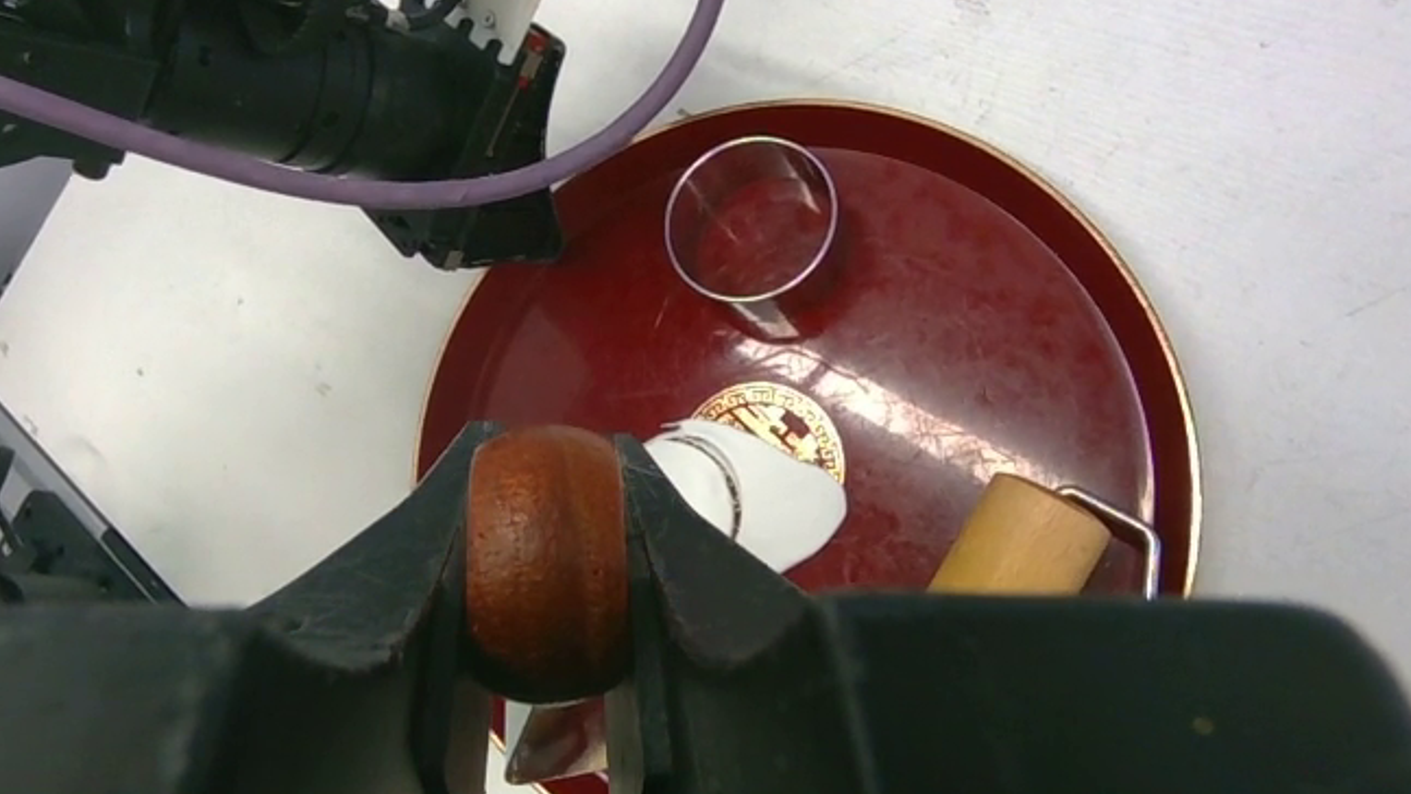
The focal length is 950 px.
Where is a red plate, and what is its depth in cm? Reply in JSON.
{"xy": [982, 365], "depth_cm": 35.8}
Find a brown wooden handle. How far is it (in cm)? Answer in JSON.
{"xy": [1028, 550], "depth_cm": 30.5}
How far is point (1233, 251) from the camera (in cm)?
33.5
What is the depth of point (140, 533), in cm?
53.2
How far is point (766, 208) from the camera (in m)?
0.411
